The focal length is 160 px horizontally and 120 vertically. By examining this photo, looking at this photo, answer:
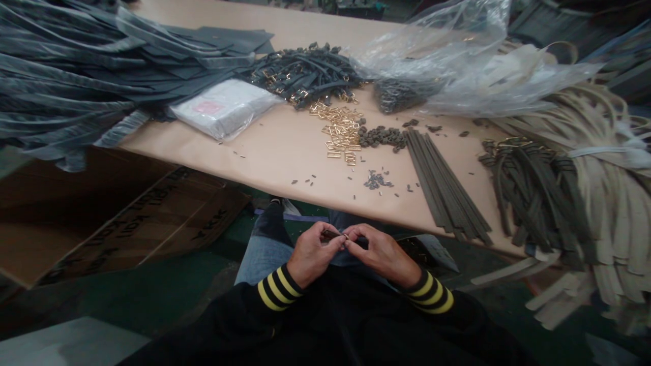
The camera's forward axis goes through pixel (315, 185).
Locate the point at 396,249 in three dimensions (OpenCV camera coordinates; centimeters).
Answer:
(10.9, 11.5, 21.8)

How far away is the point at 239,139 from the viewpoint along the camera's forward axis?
1.236ft

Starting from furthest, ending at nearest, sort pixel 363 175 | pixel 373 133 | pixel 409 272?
pixel 373 133
pixel 363 175
pixel 409 272

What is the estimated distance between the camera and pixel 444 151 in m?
0.372

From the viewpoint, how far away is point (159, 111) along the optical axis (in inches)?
15.49

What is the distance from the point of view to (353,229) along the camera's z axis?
0.273 metres

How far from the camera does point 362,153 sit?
36.1 cm

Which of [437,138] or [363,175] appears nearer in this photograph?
[363,175]

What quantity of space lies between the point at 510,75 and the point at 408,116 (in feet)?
0.653

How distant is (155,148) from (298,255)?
1.387 feet

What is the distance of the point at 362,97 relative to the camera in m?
0.477

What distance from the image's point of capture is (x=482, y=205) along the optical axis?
0.990 ft

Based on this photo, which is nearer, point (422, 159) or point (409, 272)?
point (409, 272)

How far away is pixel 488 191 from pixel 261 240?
1.936 feet

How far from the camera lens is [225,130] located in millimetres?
367

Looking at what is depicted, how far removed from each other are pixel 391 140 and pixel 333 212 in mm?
261

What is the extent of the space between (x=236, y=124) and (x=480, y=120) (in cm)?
63.4

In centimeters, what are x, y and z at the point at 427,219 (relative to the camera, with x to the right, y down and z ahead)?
(19.9, 7.9, 28.7)

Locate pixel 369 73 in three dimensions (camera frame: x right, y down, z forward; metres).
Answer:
(0.156, -0.424, 0.461)

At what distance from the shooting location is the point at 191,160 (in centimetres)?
34.4

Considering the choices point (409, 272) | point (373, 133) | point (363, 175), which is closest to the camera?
point (409, 272)

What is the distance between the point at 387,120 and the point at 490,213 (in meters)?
0.341
